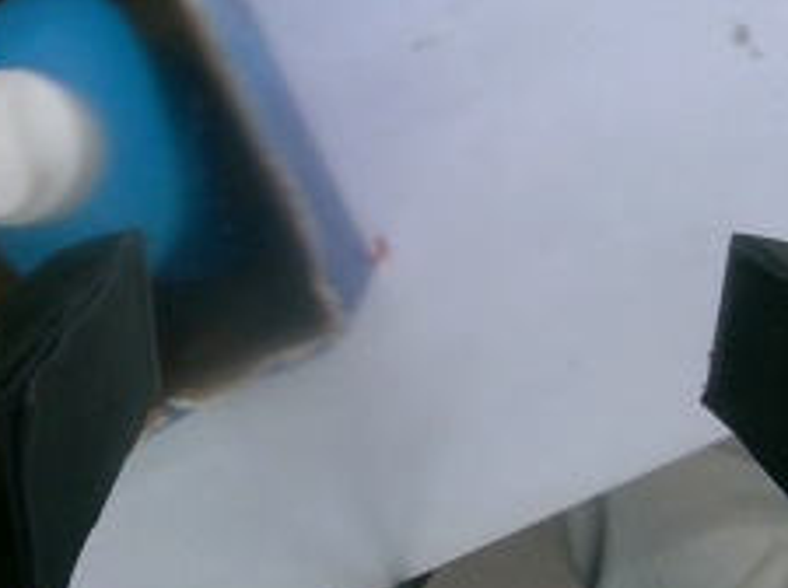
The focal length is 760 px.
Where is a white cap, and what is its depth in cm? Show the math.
Location: (12, 148)
Edge pixels: (14, 71), (14, 225)
Size in pixels = 225 − 71 = 154 px
Real size ≈ 3.2 cm
Distance from the camera = focal length × real size / size in pixels = 760 × 3.2 / 154 = 15.8 cm
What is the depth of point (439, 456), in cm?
35.3
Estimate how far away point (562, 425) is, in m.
0.350
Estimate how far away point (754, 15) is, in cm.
33.7
